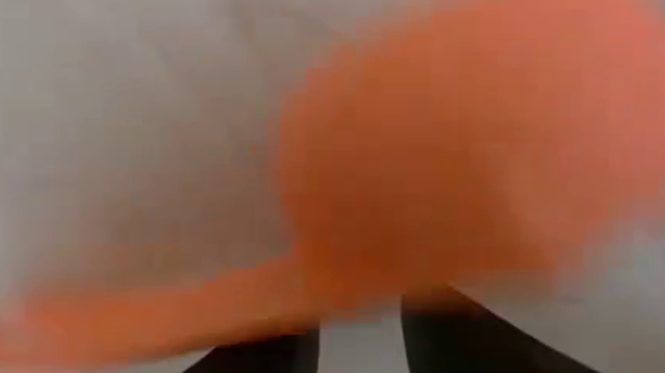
From the camera's view, compared with the handle at pixel column 118, row 317, is the orange cup at pixel column 495, row 139 right or left?
Answer: right
Avoiding the orange cup at pixel column 495, row 139: gripper up or down in frame?
Answer: down
Which is it in the photo: is the handle at pixel column 118, row 317 up or down from the orange cup at pixel column 495, row 139?
Answer: down
